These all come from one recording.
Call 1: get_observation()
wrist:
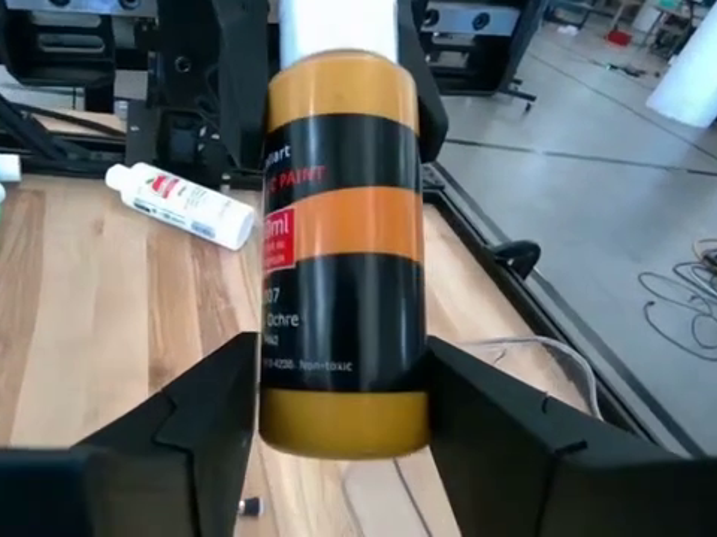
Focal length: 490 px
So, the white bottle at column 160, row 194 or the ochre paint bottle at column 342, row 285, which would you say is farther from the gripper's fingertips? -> white bottle
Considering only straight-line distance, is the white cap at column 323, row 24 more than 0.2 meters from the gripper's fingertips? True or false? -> false
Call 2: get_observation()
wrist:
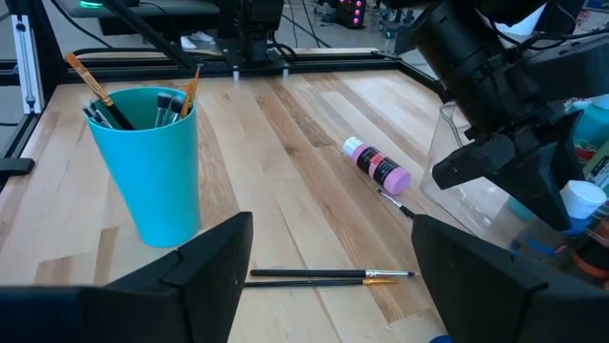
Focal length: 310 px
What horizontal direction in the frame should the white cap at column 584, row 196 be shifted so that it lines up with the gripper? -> left
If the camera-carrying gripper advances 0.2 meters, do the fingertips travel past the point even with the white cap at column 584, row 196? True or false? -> true
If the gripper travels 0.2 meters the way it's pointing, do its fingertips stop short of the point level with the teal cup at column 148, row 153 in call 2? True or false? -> false
